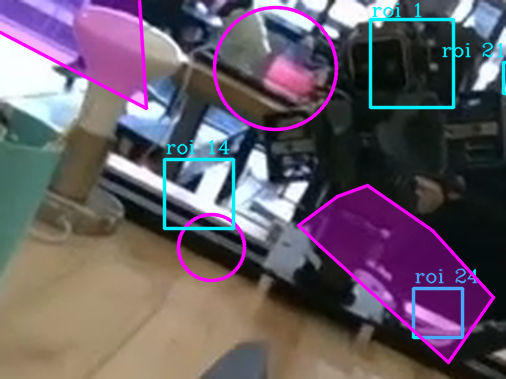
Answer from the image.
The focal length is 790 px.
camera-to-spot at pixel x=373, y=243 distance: 76.2 centimetres.
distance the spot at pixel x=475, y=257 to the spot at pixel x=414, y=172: 160.4 centimetres.
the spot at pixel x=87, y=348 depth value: 52.6 centimetres.
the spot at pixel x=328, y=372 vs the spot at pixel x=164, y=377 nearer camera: The spot at pixel x=164, y=377.
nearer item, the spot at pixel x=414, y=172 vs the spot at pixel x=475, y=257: The spot at pixel x=414, y=172.
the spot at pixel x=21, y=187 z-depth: 43.1 centimetres.
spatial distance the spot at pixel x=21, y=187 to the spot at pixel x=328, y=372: 32.6 centimetres.
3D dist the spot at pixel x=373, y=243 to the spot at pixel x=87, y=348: 32.9 centimetres.
